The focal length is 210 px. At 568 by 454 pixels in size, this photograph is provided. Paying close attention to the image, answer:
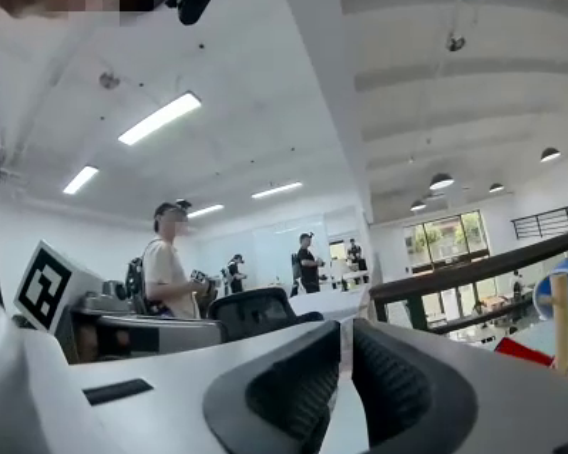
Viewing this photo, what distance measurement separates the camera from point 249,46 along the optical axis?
2.343 m

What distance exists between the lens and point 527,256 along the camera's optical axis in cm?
53.1

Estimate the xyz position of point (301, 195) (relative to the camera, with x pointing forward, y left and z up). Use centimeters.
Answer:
(590.7, -44.9, 85.7)

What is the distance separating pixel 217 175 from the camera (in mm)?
5453

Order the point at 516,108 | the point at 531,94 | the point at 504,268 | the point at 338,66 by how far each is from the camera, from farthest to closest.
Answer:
the point at 516,108 > the point at 531,94 > the point at 338,66 > the point at 504,268

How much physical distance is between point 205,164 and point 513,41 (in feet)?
21.388

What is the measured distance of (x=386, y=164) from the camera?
5.341 metres

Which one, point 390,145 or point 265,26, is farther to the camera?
point 390,145

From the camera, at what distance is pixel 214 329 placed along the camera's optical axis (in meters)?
0.179

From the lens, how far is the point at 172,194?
616.1 centimetres

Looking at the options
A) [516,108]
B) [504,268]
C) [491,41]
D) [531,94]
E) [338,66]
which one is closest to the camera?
[504,268]

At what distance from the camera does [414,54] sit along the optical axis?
2.250 metres

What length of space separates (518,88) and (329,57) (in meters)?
4.983

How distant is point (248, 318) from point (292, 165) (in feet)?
16.092

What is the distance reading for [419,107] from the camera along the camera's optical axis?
3.271m

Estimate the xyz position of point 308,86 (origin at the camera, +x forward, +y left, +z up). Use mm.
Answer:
(3014, -273, 2210)

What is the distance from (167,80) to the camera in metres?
2.718

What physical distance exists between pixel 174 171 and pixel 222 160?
4.150 feet

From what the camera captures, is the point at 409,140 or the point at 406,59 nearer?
the point at 406,59

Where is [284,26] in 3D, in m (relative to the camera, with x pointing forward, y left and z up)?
(2.068, 0.166, 2.404)

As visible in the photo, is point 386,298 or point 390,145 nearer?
point 386,298

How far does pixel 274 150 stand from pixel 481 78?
4.490 meters

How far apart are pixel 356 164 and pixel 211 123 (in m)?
2.769
